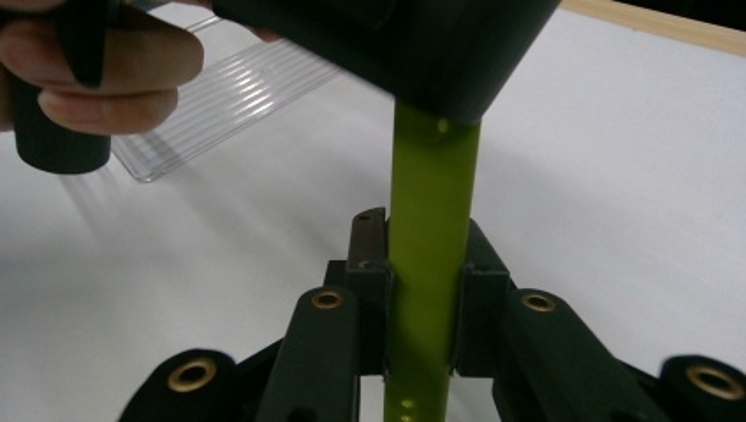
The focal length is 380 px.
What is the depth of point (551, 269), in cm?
18.2
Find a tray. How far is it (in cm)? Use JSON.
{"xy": [229, 104], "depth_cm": 28.8}
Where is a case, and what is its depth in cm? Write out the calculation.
Pixel: (431, 220)
Opposite edges: (389, 261), (461, 265)
Size in pixels = √((461 - 389)² + (265 - 261)²) = 72 px
Real size ≈ 1.4 cm
Distance = focal length · real size / size in pixels = 380 · 1.4 / 72 = 7.4 cm
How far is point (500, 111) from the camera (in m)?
0.258
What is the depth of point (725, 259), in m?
0.178
